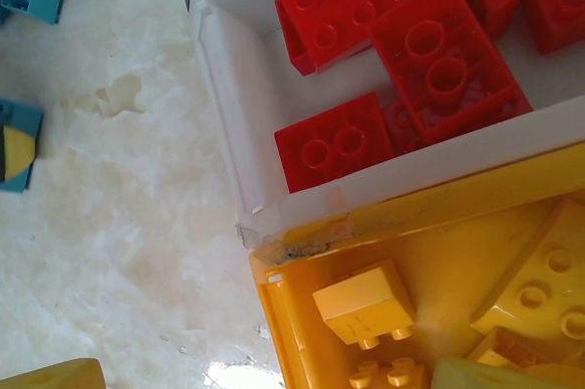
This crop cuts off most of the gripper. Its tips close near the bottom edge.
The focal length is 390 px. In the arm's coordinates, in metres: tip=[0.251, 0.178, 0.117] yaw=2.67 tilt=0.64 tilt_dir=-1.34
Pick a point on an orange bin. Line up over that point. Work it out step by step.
Orange bin: pixel (281, 316)
Spot straight below the gripper: (346, 319)
Error right in the image ≈ -0.026 m
Error up in the image ≈ 0.000 m
Image right, in the arm's axes = (cos(yaw), sin(yaw)) = (cos(2.67), sin(2.67)) = (-0.891, 0.454)
Image up, in the arm's axes = (-sin(yaw), cos(yaw)) = (-0.454, -0.891)
Move = error right · image right + error up · image up = -0.026 · (-0.891, 0.454) + 0.000 · (-0.454, -0.891) = (0.023, -0.012) m
Target = tip + move = (0.251, 0.178) + (0.023, -0.012) = (0.274, 0.166) m
Distance to move = √(0.023² + (-0.012)²) = 0.026 m
Lined up already (within 0.02 m)? 0.026 ≥ 0.02, so no
